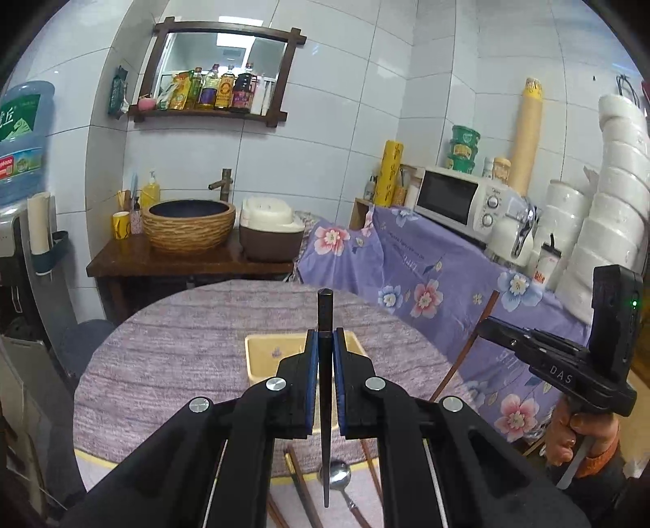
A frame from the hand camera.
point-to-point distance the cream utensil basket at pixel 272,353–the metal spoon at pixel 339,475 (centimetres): 19.4
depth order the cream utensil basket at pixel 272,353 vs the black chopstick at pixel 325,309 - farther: cream utensil basket
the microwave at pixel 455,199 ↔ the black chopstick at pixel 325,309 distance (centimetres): 102.6
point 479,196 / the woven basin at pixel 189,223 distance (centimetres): 104.6
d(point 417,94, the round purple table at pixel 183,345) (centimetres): 160.7
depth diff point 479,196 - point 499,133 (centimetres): -13.2
